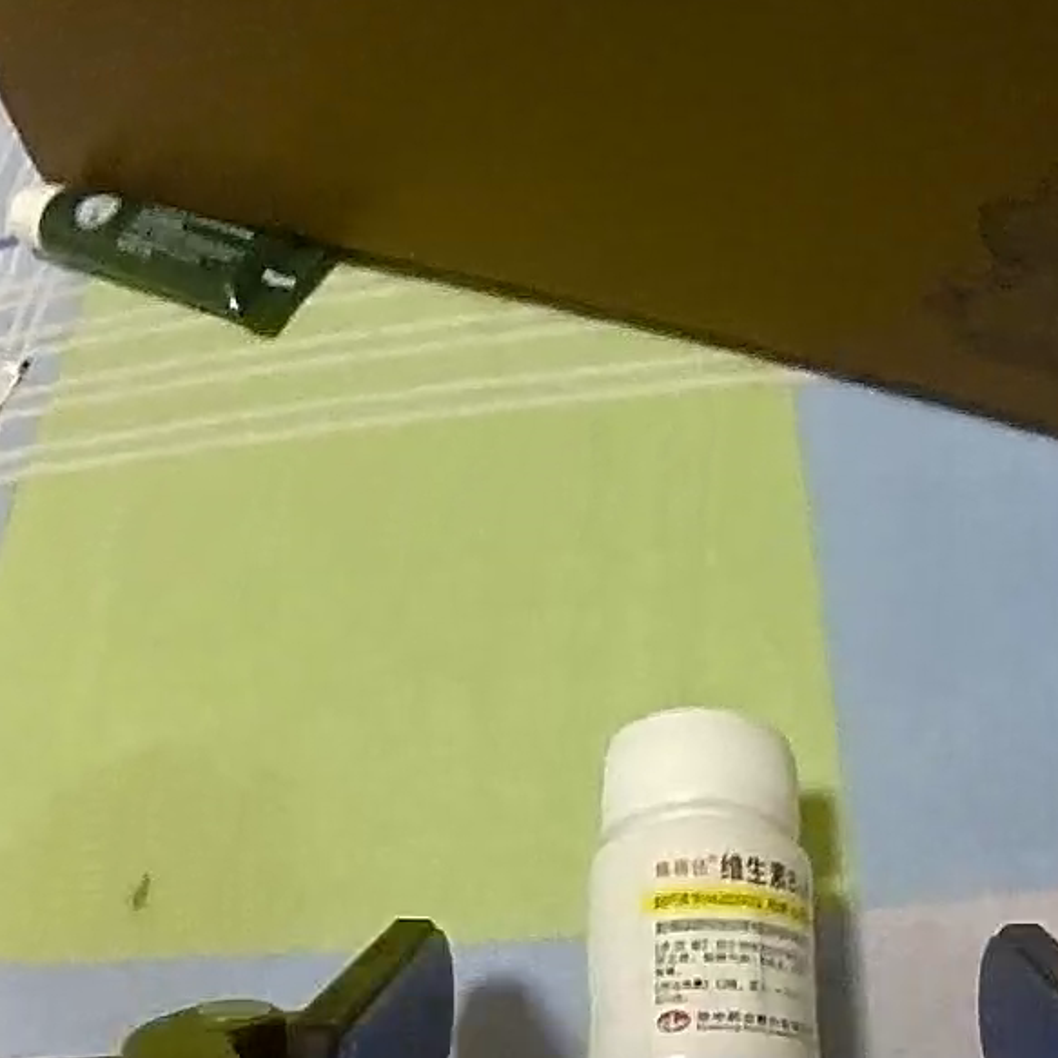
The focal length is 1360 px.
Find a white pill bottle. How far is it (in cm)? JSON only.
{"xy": [712, 951], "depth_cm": 14.4}
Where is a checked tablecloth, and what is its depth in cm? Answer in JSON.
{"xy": [394, 607], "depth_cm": 21.0}
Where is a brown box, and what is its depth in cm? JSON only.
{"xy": [902, 98], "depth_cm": 17.2}
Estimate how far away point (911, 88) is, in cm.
17.0
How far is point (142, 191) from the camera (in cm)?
26.1
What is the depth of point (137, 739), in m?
0.200
